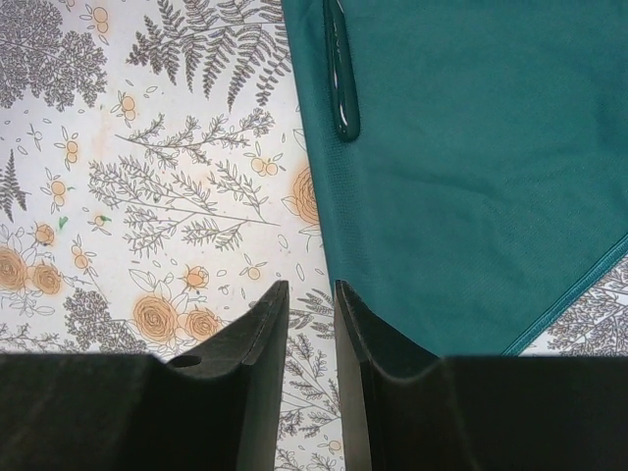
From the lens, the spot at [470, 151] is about 22.5 cm away.
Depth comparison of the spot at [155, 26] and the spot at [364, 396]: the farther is the spot at [155, 26].
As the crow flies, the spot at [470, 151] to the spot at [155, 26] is 21.9 cm.
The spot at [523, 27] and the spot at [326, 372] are 24.8 cm apart.
